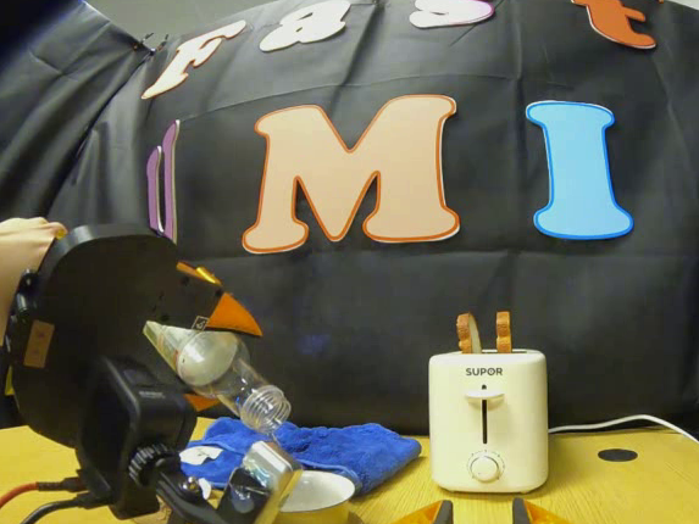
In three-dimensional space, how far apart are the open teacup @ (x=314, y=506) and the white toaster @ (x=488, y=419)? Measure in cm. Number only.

19.8

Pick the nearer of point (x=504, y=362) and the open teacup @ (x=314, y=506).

open teacup @ (x=314, y=506)

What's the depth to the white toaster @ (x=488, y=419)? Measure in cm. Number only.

32.9

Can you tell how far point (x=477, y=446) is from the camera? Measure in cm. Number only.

32.7

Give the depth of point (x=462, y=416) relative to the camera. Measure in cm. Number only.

34.3

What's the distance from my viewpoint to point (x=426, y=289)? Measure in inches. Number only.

23.8

